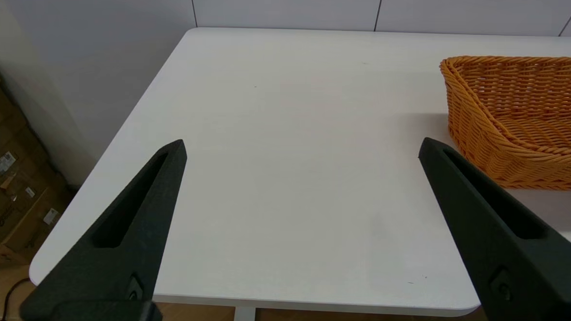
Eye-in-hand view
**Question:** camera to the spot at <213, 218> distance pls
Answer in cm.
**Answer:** 32.8 centimetres

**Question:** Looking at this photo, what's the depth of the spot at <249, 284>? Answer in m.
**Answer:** 0.279 metres

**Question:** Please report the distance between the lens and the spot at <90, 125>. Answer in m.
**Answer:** 0.943 metres

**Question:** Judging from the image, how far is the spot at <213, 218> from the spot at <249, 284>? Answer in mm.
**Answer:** 82 millimetres

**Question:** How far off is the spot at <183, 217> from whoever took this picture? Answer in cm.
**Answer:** 32.8 centimetres

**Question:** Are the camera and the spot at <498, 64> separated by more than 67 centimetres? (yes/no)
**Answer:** no

